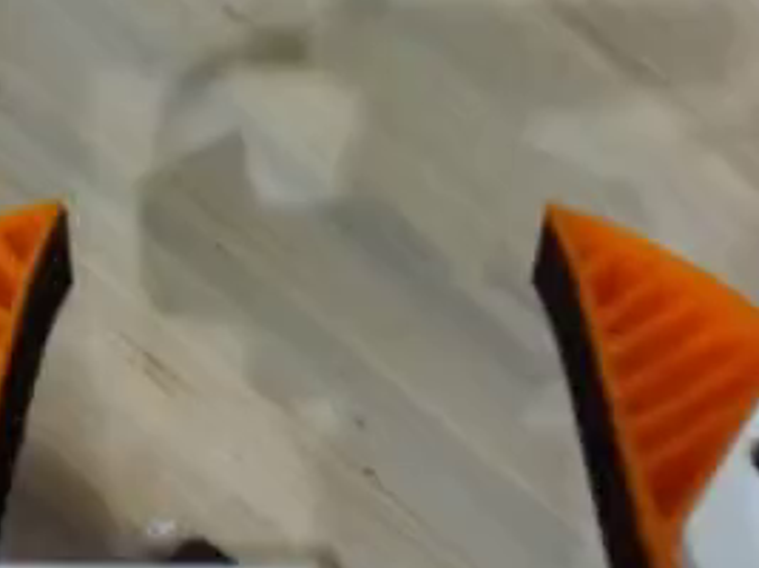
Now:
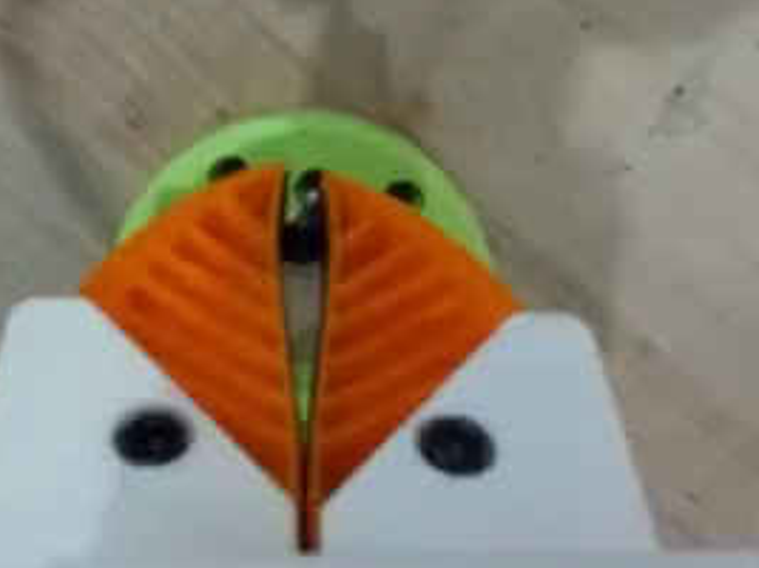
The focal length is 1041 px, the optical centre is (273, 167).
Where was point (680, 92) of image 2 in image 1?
out of view
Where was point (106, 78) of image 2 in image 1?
out of view
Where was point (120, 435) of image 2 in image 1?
on the gripper
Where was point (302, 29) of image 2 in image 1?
out of view
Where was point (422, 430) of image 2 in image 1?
on the gripper
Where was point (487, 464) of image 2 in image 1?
on the gripper
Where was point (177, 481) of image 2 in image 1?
on the gripper
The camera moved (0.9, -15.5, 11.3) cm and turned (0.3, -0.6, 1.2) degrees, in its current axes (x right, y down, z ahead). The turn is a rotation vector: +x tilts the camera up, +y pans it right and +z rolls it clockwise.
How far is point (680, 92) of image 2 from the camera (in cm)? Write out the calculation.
In image 1: out of view, so can't triangulate
Depth by eye ≈ 24.6 cm
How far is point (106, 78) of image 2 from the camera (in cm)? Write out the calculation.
In image 1: out of view, so can't triangulate
Depth by eye ≈ 24.8 cm
